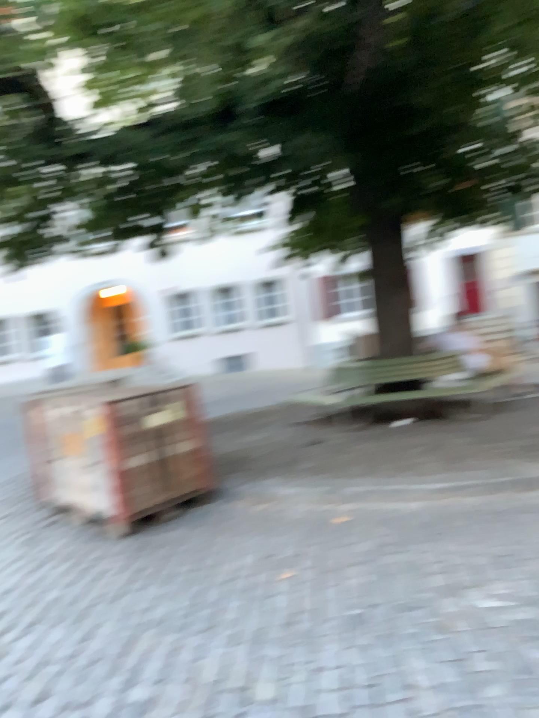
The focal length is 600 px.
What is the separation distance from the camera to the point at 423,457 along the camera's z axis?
194 inches

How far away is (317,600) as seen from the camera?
9.39 feet

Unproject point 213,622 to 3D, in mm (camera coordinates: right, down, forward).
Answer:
(-251, 1244, 2766)

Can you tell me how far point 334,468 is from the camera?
495 cm

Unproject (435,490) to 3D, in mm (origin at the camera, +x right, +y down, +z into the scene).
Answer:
(1147, 961, 4152)

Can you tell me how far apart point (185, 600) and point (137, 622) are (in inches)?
10.7

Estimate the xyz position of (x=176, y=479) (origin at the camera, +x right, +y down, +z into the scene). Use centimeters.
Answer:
(-66, 93, 436)

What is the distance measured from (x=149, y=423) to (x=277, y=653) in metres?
2.23

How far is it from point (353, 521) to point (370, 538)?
0.30 meters

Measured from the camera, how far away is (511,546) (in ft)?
10.4

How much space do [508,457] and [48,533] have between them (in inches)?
137

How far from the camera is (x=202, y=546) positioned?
373cm

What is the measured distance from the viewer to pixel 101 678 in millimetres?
2396

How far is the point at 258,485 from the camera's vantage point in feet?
15.7

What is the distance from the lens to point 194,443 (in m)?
4.43

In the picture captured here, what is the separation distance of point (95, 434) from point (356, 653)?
8.24 feet

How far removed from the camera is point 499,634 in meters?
2.40
